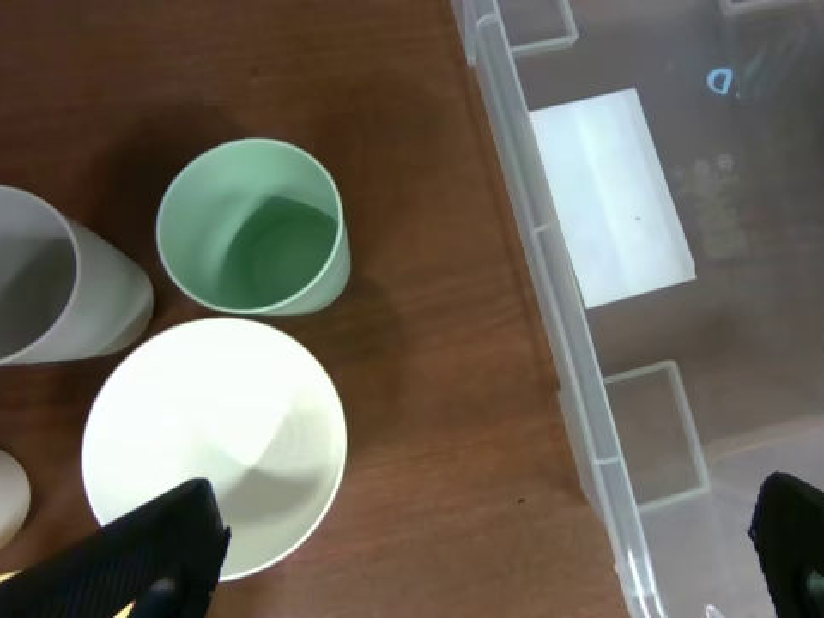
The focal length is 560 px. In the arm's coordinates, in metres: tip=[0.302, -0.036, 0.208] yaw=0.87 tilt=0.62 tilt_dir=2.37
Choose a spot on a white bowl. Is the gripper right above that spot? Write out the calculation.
White bowl: pixel (215, 409)
Going straight down, the gripper lands at: (469, 435)
Offset right in the image ≈ -0.137 m
Offset up in the image ≈ 0.012 m
Image right, in the arm's axes = (cos(yaw), sin(yaw)) = (cos(0.87), sin(0.87)) = (0.645, 0.764)
Image up, in the arm's axes = (-sin(yaw), cos(yaw)) = (-0.764, 0.645)
Move = offset right × image right + offset up × image up = -0.137 × (0.645, 0.764) + 0.012 × (-0.764, 0.645) = (-0.098, -0.097) m
Goal = tip + move = (0.302, -0.036) + (-0.098, -0.097) = (0.204, -0.133) m
Length of the move = √((-0.098)² + (-0.097)²) = 0.138 m
Lined up (within 0.02 m)? 0.138 ≥ 0.02, so no
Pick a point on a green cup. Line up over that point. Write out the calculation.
Green cup: pixel (249, 217)
Going straight down, the gripper lands at: (469, 435)
Offset right in the image ≈ -0.120 m
Offset up in the image ≈ 0.114 m
Image right, in the arm's axes = (cos(yaw), sin(yaw)) = (cos(0.87), sin(0.87)) = (0.645, 0.764)
Image up, in the arm's axes = (-sin(yaw), cos(yaw)) = (-0.764, 0.645)
Move = offset right × image right + offset up × image up = -0.120 × (0.645, 0.764) + 0.114 × (-0.764, 0.645) = (-0.164, -0.018) m
Goal = tip + move = (0.302, -0.036) + (-0.164, -0.018) = (0.138, -0.054) m
Length of the move = √((-0.164)² + (-0.018)²) = 0.165 m
Lined up before the move (within 0.02 m)? 0.165 ≥ 0.02, so no
